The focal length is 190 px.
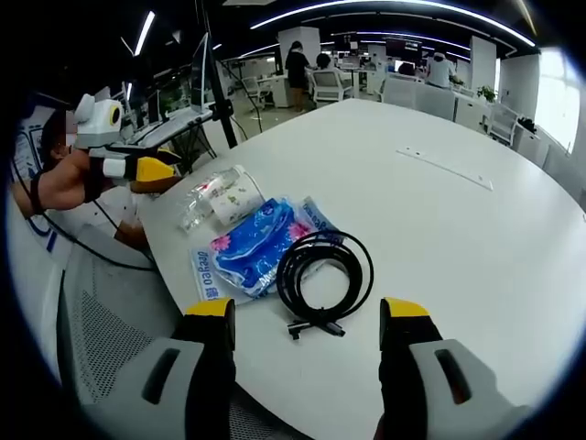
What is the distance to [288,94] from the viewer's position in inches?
139.32

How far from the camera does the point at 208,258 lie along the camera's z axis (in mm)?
251

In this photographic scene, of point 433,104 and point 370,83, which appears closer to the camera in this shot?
point 433,104

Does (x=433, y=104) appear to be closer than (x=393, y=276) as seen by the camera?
No

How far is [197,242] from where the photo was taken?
30.0 cm

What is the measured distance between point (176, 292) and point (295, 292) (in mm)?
187

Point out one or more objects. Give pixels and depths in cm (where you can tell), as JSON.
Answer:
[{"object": "packet", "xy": [253, 247], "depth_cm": 23.7}, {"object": "coiled cable", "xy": [324, 275]}, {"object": "cup", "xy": [235, 200], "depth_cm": 29.2}]

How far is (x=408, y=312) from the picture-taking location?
81 mm

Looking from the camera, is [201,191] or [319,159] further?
[319,159]

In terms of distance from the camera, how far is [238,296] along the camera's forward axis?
0.22m

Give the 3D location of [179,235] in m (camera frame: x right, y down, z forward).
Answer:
(-0.237, 0.039, 0.318)

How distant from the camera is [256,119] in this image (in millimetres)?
3310

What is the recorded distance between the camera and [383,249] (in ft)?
0.83

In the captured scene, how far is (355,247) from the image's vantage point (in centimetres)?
26.1

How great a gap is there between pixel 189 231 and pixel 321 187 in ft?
0.89

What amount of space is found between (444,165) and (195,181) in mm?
660

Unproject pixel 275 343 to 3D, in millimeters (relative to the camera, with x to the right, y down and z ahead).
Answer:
(-30, 142, 178)

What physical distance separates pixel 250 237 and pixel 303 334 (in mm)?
152
